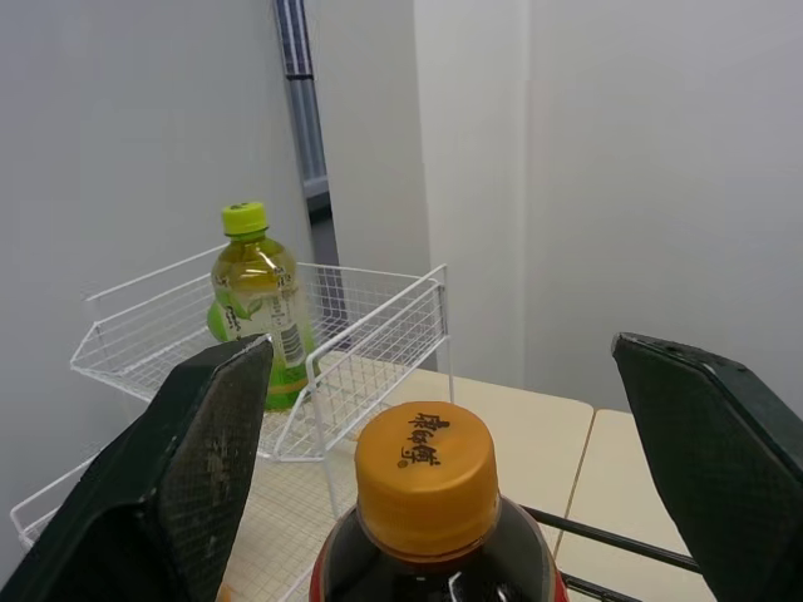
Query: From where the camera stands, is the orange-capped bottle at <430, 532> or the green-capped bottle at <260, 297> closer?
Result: The orange-capped bottle sits closer.
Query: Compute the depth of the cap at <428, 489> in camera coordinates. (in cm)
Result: The camera is 8.4 centimeters from the cap at <428, 489>.
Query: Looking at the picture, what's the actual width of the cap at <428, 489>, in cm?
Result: It's about 2.6 centimeters across.
